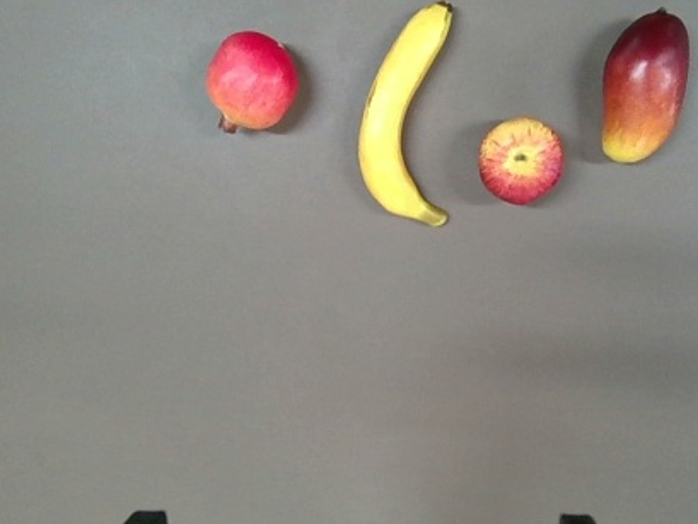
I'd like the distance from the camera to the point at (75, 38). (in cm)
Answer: 65.0
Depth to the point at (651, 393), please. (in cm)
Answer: 61.7
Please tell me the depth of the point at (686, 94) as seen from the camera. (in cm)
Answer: 56.9
